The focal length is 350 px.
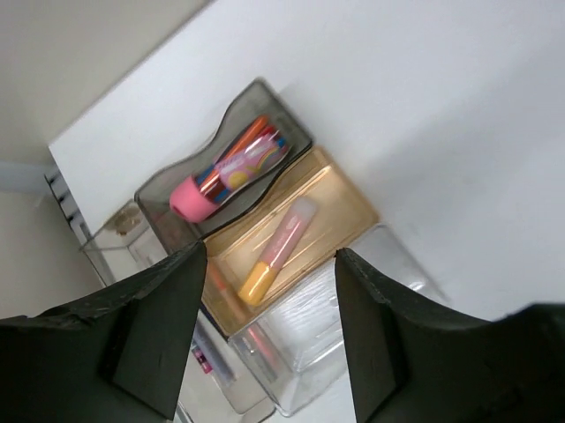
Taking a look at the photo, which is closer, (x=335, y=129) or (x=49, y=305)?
(x=335, y=129)

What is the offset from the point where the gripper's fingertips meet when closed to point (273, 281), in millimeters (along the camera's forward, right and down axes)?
(189, -3, 49)

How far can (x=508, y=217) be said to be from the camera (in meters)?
0.296

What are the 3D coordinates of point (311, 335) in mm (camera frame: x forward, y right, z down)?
(335, 28, 117)

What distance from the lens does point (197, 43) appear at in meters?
0.381

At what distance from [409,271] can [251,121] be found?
0.198 metres

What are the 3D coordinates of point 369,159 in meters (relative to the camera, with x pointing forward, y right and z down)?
(0.328, 0.082, -0.052)

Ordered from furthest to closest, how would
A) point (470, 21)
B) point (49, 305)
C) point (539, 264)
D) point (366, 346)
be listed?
1. point (49, 305)
2. point (470, 21)
3. point (539, 264)
4. point (366, 346)

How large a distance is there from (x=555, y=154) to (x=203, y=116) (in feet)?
1.089

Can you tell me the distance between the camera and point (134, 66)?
403 millimetres

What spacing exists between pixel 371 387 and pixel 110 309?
6.6 centimetres

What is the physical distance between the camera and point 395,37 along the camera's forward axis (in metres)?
0.326

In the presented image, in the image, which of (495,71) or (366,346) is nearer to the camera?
(366,346)

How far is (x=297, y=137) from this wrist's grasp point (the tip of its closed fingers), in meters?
0.165

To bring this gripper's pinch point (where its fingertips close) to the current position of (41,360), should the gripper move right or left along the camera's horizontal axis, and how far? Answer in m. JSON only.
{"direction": "left", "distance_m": 0.031}

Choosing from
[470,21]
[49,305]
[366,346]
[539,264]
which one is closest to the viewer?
[366,346]

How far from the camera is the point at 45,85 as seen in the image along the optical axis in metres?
0.357

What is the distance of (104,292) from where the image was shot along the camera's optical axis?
9.2cm

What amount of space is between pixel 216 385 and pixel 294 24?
38.2 cm

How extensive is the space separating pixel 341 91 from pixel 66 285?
375 millimetres

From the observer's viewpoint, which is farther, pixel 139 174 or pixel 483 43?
pixel 139 174

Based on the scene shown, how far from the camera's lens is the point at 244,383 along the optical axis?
1.152 feet

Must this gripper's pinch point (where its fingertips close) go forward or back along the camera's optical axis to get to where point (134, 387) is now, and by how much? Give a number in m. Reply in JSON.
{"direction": "back", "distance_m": 0.068}

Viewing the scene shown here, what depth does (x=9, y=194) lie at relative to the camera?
16.08 inches

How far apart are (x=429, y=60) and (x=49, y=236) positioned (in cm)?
46.6

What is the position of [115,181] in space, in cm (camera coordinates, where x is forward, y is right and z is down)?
(40.3, -19.6, -3.8)

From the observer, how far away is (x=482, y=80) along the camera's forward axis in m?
0.305
